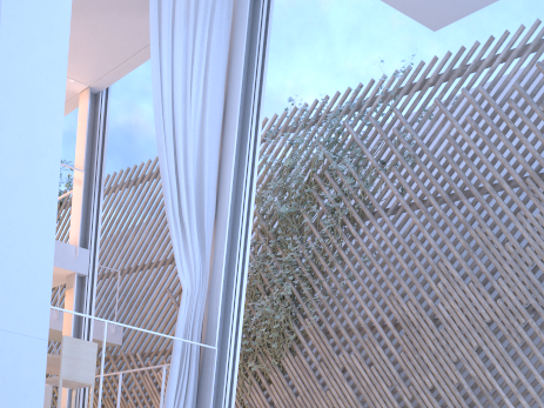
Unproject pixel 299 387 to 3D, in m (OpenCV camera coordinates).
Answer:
(0.20, 1.23, 7.51)

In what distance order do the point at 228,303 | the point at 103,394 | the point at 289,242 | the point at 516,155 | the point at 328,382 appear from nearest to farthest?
the point at 228,303 < the point at 516,155 < the point at 328,382 < the point at 289,242 < the point at 103,394

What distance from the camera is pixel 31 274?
2.91 m

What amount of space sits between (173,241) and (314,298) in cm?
212

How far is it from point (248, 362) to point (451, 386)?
189 cm

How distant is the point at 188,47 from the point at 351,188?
218 cm

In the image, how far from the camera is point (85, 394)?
6.97 m

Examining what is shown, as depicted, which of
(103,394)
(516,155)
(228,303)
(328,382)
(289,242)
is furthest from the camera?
(103,394)

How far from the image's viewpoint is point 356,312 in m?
7.30

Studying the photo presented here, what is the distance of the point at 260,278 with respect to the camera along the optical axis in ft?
26.9

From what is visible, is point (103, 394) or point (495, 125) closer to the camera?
point (495, 125)

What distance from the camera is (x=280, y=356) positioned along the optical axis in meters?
7.75

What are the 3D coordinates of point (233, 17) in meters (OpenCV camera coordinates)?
(-0.20, -0.87, 6.09)

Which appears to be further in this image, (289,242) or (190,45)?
(289,242)

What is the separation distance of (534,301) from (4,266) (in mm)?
4082

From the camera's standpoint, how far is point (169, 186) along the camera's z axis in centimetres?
562

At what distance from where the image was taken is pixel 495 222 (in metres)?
6.72

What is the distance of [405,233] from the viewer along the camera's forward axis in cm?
726

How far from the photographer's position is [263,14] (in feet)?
19.8

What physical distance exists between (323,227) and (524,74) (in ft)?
5.53

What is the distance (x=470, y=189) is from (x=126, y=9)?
2280 mm

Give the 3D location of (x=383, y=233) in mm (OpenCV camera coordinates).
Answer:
(767, 181, 7333)
